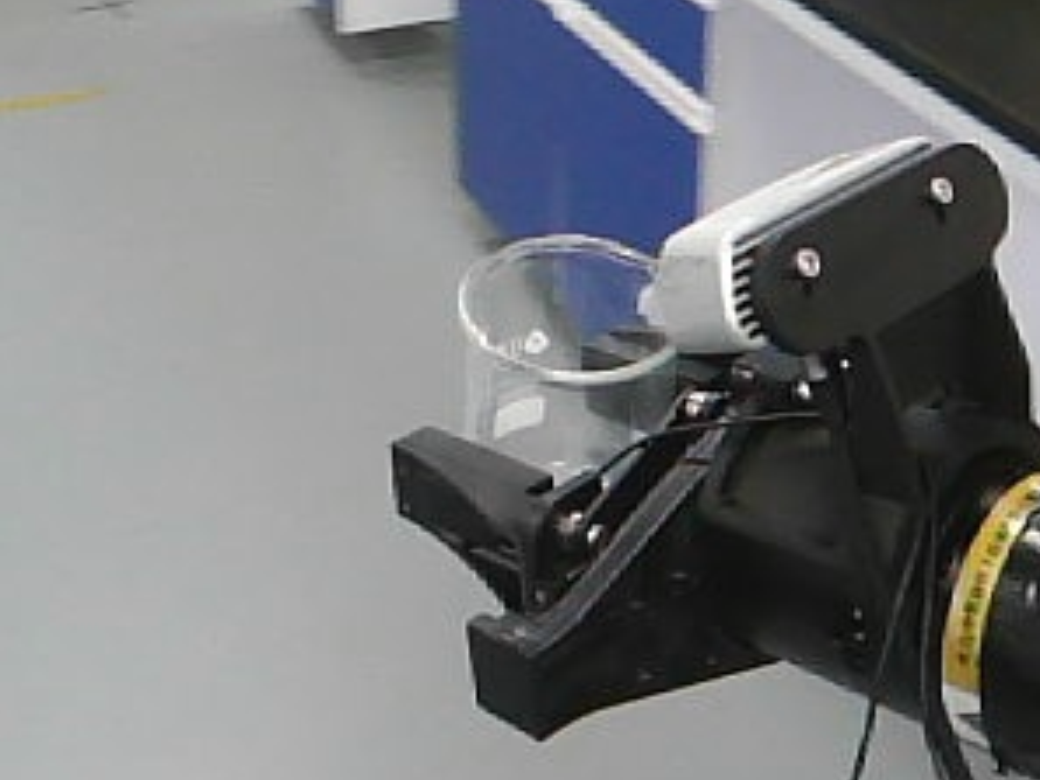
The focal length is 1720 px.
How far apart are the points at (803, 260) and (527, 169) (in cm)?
189.6
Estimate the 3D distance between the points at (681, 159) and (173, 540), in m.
0.765
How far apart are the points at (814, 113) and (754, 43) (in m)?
0.139
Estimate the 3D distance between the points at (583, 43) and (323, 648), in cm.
74.5
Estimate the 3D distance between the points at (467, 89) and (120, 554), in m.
0.789
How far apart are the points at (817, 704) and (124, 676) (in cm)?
74.1
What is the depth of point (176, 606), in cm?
195.8
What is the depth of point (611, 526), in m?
0.368
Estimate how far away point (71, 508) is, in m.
2.080
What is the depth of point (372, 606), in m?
1.968
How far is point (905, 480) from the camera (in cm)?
33.5
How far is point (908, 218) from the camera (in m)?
0.343
